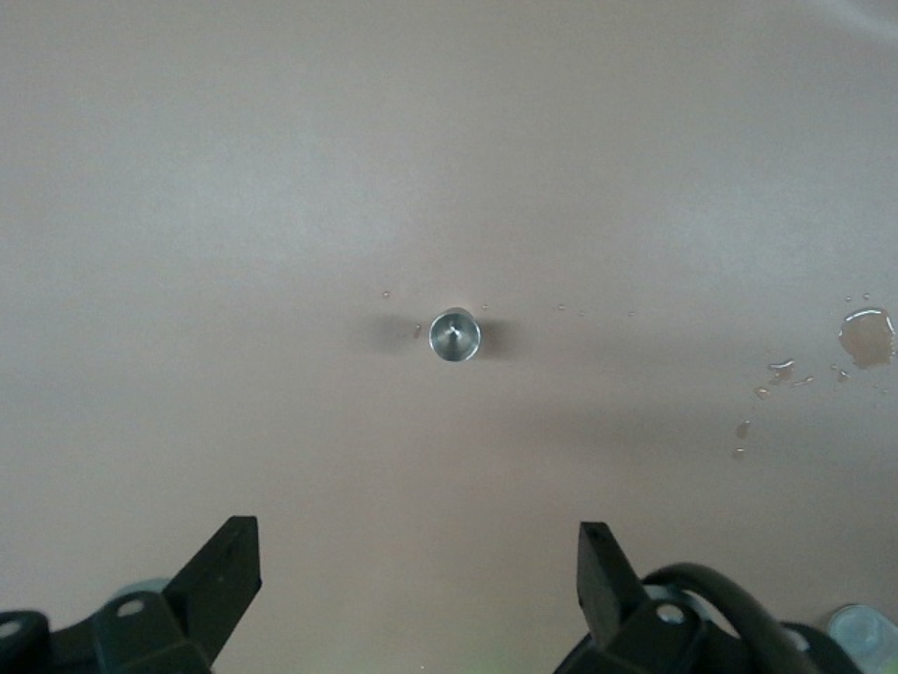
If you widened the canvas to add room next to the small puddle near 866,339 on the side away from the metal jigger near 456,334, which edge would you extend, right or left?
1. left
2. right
2.

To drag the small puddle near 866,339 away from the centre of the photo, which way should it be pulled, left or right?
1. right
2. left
1.

